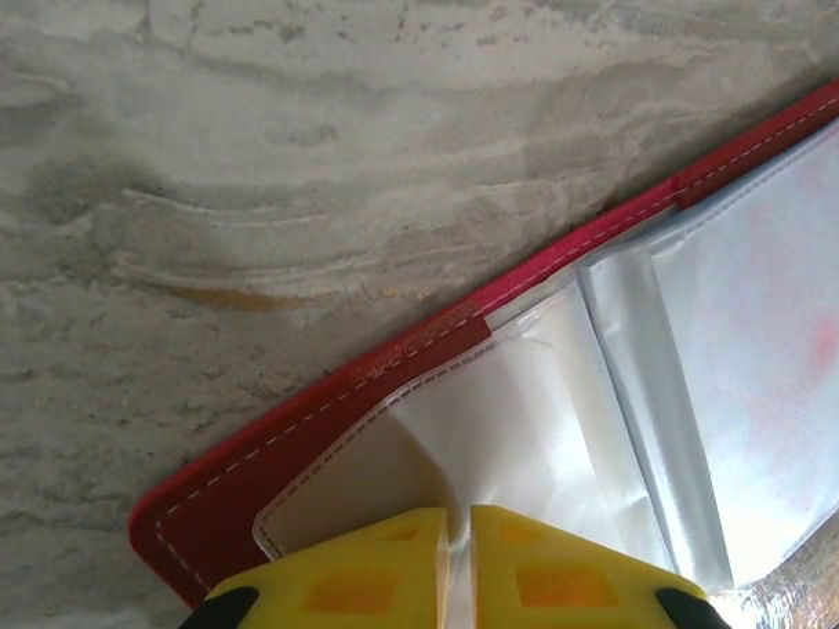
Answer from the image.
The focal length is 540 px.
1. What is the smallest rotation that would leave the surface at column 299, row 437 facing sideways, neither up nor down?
85 deg
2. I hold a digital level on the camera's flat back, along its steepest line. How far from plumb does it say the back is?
64 deg
